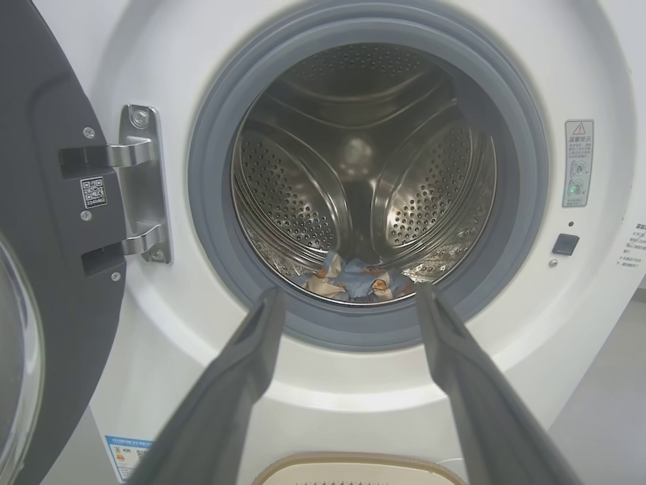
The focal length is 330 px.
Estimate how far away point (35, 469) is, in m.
0.227
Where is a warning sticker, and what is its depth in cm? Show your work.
Position in the image: (579, 126)
Edge pixels: (577, 206), (580, 120)
Span in pixels = sqrt((580 - 577)**2 + (206 - 120)**2) = 86 px
Real span ~ 8.0 cm
Distance from the camera = focal length * real span / span in pixels = 330 * 8.0 / 86 = 30.7 cm
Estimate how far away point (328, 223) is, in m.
0.696
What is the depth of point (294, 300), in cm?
39.8
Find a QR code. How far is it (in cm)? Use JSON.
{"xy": [92, 184], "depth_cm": 22.2}
